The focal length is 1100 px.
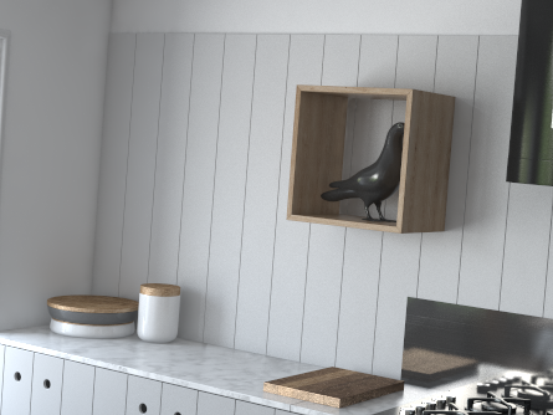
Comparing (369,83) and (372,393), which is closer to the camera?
(372,393)

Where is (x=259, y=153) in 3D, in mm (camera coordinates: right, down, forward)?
(-64, -202, 4116)

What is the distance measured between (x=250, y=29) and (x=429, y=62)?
0.79m

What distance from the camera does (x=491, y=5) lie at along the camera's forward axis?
3568mm

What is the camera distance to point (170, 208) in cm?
437

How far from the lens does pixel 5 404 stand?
4.08m

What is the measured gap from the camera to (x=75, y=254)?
4.53 meters

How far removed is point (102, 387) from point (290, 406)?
2.57ft

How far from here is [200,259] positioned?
4.28 m

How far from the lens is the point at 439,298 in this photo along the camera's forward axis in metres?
3.67

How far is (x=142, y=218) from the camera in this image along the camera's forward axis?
446 centimetres

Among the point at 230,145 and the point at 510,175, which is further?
the point at 230,145

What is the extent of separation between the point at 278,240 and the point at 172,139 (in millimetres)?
651

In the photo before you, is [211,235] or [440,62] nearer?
[440,62]

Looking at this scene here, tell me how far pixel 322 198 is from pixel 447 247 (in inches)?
18.2

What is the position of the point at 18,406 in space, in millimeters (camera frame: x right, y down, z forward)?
(-932, 722, 4043)

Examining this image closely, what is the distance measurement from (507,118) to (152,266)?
162 centimetres

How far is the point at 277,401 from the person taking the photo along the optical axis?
336 cm

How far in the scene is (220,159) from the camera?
4.22 m

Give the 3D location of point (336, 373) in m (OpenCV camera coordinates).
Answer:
(0.20, 0.56, 3.70)

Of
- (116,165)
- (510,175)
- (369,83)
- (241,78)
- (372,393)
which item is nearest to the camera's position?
(510,175)

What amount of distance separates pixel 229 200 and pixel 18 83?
91 cm

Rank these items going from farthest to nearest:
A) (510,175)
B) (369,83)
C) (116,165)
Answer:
(116,165) > (369,83) > (510,175)
